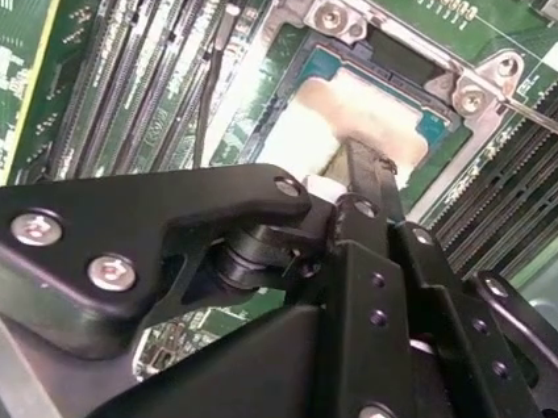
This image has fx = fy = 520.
What is the direct line distance between the point at [76, 292] and the cpu @ [340, 129]? I need it in centimeters.
Answer: 10.2 cm
Which one is farther, camera-wise: the point at [109, 142] or the point at [71, 359]?
Answer: the point at [109, 142]
The cpu @ [340, 129] — depth? I need it in centimeters.
Answer: 15.2 cm
